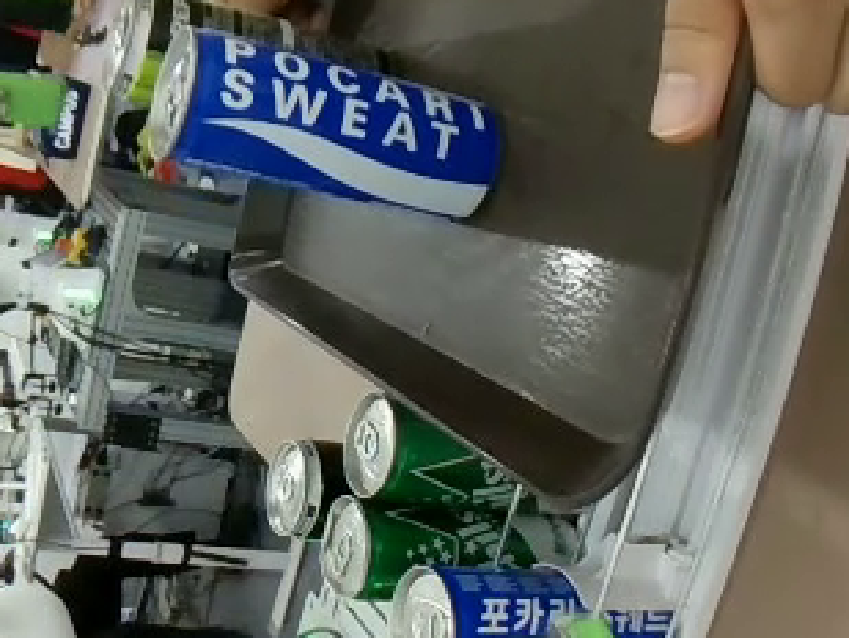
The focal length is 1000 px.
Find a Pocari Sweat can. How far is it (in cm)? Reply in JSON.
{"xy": [328, 122], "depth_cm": 38.7}
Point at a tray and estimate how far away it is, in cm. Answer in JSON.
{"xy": [559, 290], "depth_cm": 38.2}
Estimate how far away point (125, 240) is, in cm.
262.5
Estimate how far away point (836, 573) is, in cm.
39.0
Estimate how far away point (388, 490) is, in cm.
46.6
